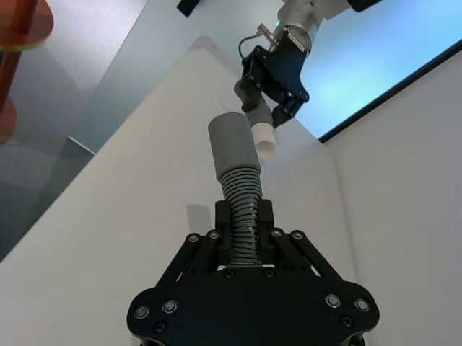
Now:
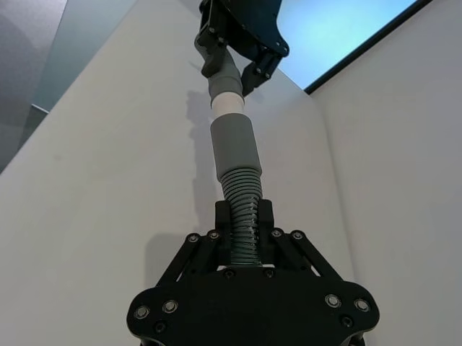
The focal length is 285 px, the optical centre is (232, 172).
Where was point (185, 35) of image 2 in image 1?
[219, 85]
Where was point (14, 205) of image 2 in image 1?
[85, 201]
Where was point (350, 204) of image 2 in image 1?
[360, 245]
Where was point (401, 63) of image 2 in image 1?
[407, 119]
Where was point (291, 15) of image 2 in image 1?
[308, 74]
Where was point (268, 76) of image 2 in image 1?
[292, 115]
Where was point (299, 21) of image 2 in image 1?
[315, 79]
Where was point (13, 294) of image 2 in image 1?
[80, 270]
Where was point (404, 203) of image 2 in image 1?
[412, 244]
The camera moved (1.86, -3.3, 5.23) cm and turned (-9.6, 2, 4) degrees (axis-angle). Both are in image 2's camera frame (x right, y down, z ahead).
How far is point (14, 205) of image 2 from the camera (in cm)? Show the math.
In image 1: (85, 201)
Lens distortion: small
Without the rotation = (85, 201) rotated by (9.6, -2, -4) degrees = (74, 164)
Disparity in x = 74 − 14 = 60 px
Pixels from centre = 74 − 232 = -158 px
Depth = (focal length × move right − pixels from centre × move ahead) ÷ disparity = (285 × 1.86 − (-158) × 5.23) ÷ 60 = (530.1 − (-826.34)) ÷ 60 = 1356.44 ÷ 60 = 22.6 cm
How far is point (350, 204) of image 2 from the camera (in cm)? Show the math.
In image 1: (360, 245)
Lens distortion: small
Without the rotation = (360, 245) rotated by (9.6, -2, -4) degrees = (348, 187)
Disparity in y = 187 − 204 = -17 px
Pixels from centre = 187 − 172 = 15 px
Depth = (focal length × move down − pixels from centre × move ahead) ÷ disparity = (285 × (-3.3) − 15 × 5.23) ÷ (-17) = (-940.5 − 78.45) ÷ (-17) = -1018.95 ÷ (-17) = 59.9 cm
